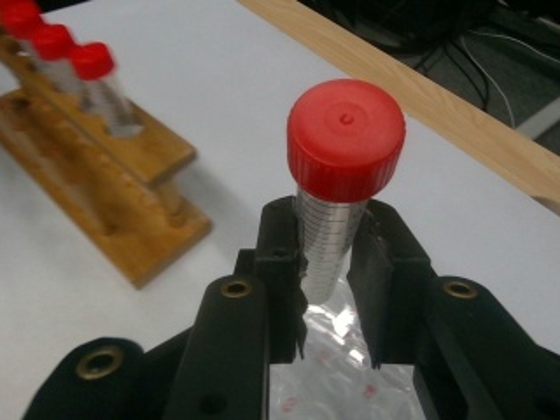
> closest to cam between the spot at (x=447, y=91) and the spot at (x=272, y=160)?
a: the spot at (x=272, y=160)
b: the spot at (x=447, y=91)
a
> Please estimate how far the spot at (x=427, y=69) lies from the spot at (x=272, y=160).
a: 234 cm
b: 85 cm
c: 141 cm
c
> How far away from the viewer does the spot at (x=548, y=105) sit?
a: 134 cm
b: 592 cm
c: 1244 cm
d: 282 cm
a
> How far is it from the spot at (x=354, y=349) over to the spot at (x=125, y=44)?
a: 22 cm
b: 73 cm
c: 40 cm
c
